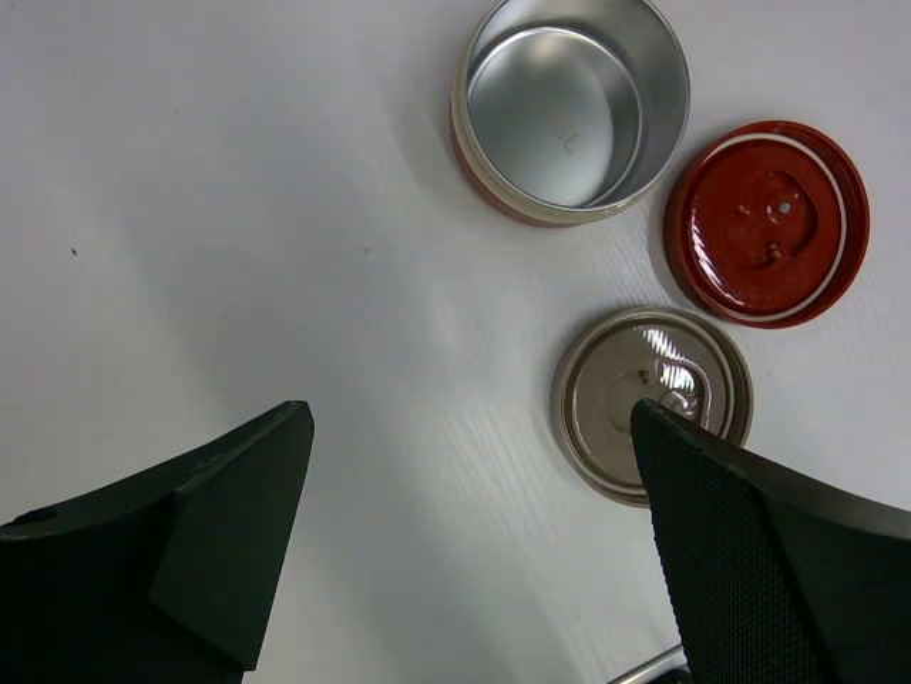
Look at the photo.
Please check if the red lid at pixel x=766, y=220's width goes beyond 9cm. (yes/no) -> Yes
What distance is the tin at pixel x=669, y=356 from the camera at in centimeters? -> 32.0
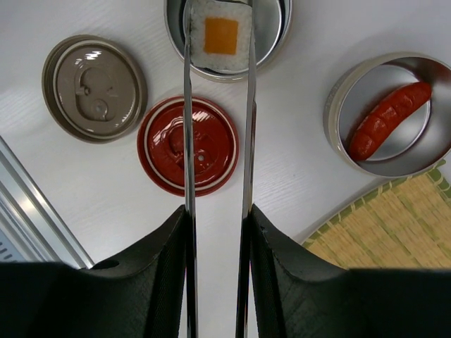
Please check if the grey-brown lid at pixel x=94, y=87's width goes beyond 20cm. (yes/no) -> No
What distance is the red lid at pixel x=160, y=135 from the camera at in centimeters? -> 31.8
